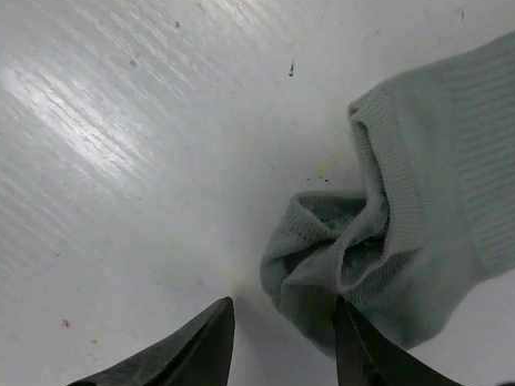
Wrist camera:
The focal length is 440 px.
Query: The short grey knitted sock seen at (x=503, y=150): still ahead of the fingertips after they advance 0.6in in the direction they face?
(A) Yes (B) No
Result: A
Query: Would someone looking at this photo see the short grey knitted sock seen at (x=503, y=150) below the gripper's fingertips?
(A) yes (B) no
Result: B
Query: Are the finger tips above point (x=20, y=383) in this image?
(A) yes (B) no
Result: A
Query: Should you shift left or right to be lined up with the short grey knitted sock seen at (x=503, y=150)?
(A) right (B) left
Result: A
